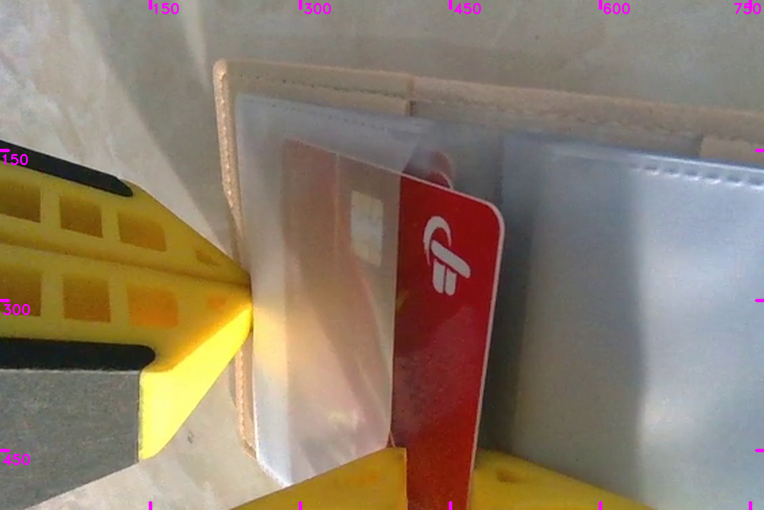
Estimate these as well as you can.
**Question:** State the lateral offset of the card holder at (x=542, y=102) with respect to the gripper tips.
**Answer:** That's 16 mm right.

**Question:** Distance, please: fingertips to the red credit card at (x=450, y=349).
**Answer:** Close to 29 mm.

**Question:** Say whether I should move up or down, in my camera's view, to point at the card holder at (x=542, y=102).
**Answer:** Up, as the camera sees it.

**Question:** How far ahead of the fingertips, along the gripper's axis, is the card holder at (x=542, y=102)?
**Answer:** About 14 mm along the axis.

